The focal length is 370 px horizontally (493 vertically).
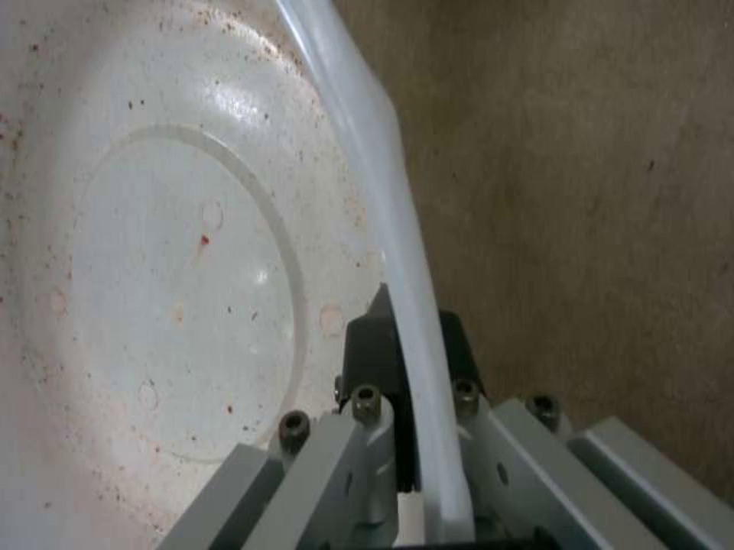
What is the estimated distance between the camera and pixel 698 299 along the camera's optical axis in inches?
23.77

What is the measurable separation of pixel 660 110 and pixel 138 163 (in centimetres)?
69.6

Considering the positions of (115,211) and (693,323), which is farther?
(693,323)

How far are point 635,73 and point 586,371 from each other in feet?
1.274

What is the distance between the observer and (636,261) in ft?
2.039

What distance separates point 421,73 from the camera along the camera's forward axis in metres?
0.673

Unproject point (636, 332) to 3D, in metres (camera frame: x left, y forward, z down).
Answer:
(-0.467, 0.648, 0.068)

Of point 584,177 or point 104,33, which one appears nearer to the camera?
point 104,33

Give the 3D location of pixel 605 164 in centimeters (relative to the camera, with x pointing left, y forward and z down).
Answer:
(-38.8, 60.7, -14.2)

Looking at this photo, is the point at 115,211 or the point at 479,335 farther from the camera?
the point at 479,335

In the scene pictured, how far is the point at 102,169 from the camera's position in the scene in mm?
164

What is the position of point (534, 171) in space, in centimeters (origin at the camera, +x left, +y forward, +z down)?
(-29.0, 65.1, -14.3)

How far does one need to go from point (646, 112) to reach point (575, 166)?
11.0cm

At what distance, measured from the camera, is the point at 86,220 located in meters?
0.167

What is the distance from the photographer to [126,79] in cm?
15.7

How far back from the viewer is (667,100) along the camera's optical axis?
559mm

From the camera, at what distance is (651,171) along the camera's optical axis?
58.5 cm

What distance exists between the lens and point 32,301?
0.170 meters

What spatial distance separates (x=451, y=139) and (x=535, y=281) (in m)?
0.251

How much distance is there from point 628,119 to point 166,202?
2.203 feet
